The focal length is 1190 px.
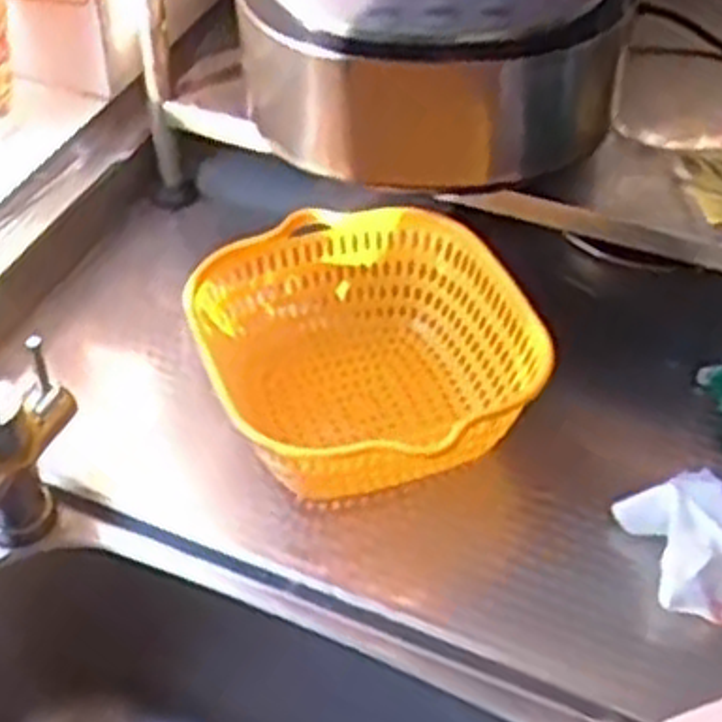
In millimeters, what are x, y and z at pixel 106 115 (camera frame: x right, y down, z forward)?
(-206, -199, 952)

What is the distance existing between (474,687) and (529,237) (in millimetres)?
354

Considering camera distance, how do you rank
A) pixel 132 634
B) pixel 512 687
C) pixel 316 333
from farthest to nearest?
pixel 316 333
pixel 132 634
pixel 512 687

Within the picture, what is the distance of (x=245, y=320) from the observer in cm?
80.2

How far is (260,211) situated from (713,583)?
0.456m

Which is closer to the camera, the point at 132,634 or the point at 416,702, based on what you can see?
the point at 416,702

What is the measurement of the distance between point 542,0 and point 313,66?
14.7cm

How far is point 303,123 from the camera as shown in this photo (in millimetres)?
736

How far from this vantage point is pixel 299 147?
0.755m

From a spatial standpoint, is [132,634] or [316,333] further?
[316,333]

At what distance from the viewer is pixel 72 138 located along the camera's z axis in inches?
37.79

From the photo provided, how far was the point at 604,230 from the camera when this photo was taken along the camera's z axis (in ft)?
2.639

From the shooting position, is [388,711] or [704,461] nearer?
[388,711]

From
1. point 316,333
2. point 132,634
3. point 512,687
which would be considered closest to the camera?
point 512,687

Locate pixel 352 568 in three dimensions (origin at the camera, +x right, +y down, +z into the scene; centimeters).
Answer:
(-0.5, 12.0, 69.6)

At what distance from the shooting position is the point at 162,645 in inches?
29.45

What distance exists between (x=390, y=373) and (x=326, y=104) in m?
0.201

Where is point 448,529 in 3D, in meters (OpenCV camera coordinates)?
(0.052, 0.101, 0.722)

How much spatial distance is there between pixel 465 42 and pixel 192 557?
342 mm

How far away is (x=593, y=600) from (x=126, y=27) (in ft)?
1.714

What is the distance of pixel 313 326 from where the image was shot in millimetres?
824

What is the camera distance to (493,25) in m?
0.690

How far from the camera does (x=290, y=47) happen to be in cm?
70.1
